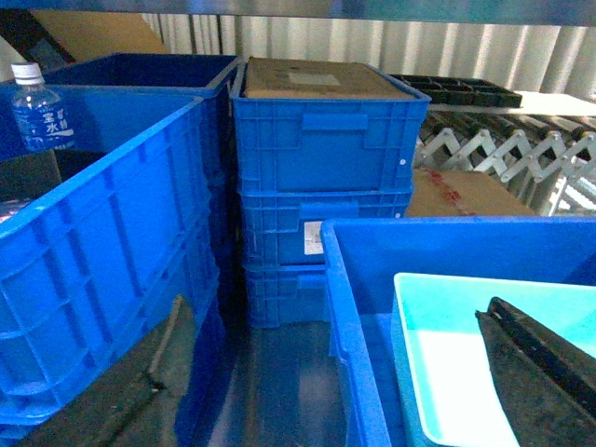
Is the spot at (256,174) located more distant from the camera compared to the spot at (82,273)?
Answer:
Yes.
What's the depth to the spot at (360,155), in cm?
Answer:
About 63.4 cm.
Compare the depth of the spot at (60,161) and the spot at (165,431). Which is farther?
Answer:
The spot at (60,161).
